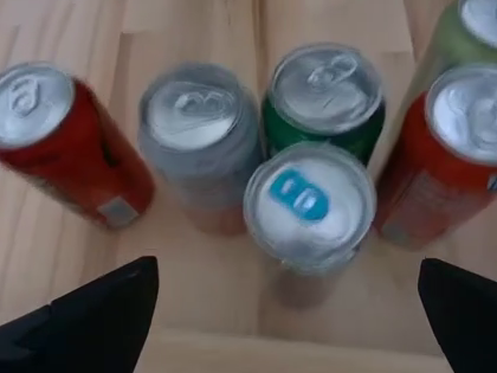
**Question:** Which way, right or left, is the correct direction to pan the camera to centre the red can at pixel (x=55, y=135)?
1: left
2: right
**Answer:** 1

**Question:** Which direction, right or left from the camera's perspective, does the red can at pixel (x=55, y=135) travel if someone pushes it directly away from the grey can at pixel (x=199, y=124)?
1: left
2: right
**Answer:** 1

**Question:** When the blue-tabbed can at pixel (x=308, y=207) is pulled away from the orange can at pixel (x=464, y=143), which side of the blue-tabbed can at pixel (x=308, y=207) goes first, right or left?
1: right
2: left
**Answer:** 2

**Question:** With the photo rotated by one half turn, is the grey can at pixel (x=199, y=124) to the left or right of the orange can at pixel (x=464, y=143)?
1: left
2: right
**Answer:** 2

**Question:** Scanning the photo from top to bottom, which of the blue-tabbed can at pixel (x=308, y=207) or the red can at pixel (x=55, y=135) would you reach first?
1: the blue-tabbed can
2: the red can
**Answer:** 2

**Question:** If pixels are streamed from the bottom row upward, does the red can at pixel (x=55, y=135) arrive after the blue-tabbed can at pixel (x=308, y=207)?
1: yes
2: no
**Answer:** 1

